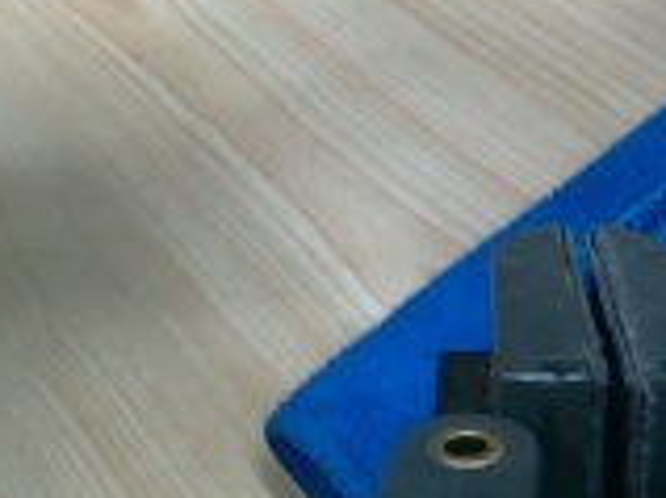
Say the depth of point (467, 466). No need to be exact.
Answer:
approximately 66 millimetres
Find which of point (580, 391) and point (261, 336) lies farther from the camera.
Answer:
point (261, 336)
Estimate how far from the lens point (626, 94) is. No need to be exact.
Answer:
approximately 228 millimetres
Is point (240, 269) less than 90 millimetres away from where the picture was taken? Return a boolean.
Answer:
false
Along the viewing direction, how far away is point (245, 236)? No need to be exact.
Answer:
approximately 219 millimetres
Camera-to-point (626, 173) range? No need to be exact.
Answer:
approximately 202 millimetres
